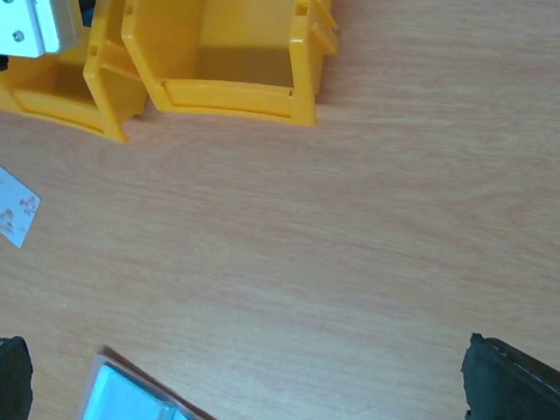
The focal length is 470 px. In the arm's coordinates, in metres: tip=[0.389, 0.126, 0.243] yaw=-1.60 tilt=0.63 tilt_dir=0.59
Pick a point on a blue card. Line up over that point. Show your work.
Blue card: at (0, 199)
Where the gripper would land: (386, 263)
Gap right in the image: about -0.353 m
Gap up in the image: about 0.048 m
Image right, in the arm's axes = (cos(yaw), sin(yaw)) = (cos(-1.60), sin(-1.60)) = (-0.029, -1.000)
Image up, in the arm's axes = (-sin(yaw), cos(yaw)) = (1.000, -0.029)
Move = gap right * image right + gap up * image up = -0.353 * (-0.029, -1.000) + 0.048 * (1.000, -0.029) = (0.058, 0.352) m
Goal = tip + move = (0.389, 0.126) + (0.058, 0.352) = (0.447, 0.478) m
Length of the move = sqrt(0.058^2 + 0.352^2) = 0.357 m
Lined up before moving (within 0.02 m)? 0.357 >= 0.02, so no
